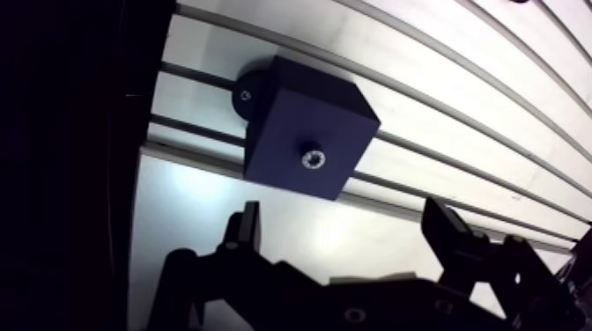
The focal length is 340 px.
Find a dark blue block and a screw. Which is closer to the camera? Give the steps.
Dark blue block: pixel (304, 132), depth ≈ 22.3 cm
Screw: pixel (245, 95), depth ≈ 26.7 cm
Depths: 22.3 < 26.7
Closer: dark blue block
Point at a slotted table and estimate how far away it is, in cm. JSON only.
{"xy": [457, 114], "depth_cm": 30.9}
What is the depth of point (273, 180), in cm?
24.5
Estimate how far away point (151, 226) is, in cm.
34.1
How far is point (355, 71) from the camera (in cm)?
27.8
